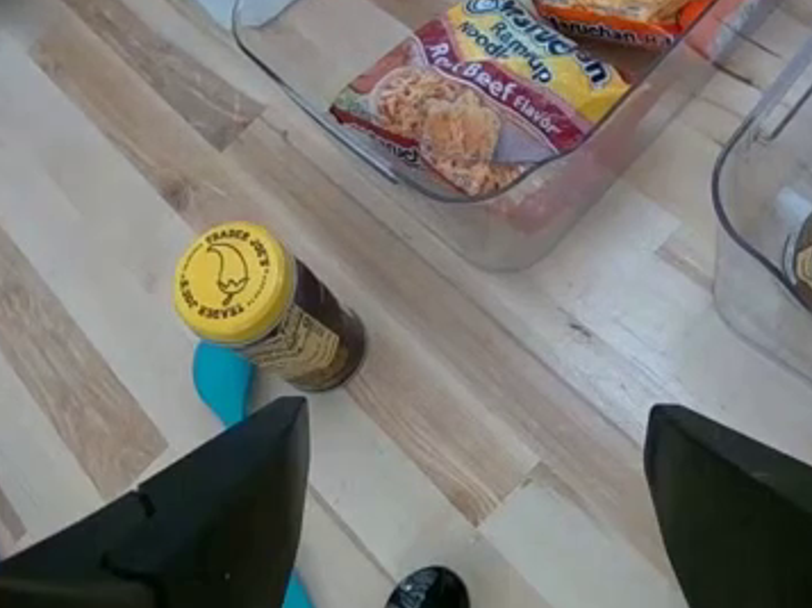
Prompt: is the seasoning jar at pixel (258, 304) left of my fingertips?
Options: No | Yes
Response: Yes

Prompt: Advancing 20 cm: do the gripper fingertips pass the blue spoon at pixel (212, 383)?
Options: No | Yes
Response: No

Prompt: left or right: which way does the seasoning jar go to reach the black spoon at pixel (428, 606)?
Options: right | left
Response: right

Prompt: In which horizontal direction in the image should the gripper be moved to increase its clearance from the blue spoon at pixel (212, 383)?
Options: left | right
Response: right

